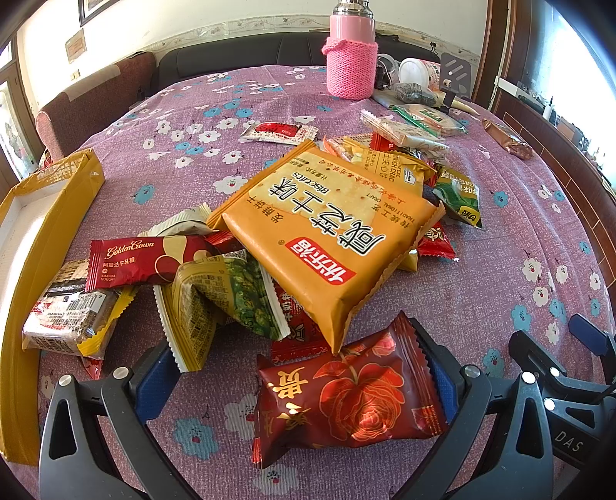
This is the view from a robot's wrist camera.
[request] Could you figure out which of the spot at column 244, row 196 and the spot at column 264, row 322 is farther away?
[reply] The spot at column 244, row 196.
[request] Please compare the spot at column 231, row 103 and the spot at column 188, row 267 and say which is nearer to the camera.
[reply] The spot at column 188, row 267.
[request] The spot at column 396, row 237: more than 6 centimetres from the lens or not? Reply YES or NO.
[reply] YES.
[request] How far is the spot at column 432, row 340 from me, looking through this camera? A rough figure will do.
[reply] 8 centimetres.
[request] What's the depth of the spot at column 349, row 238 in this frame? A rough figure will do.
[reply] 9 centimetres.
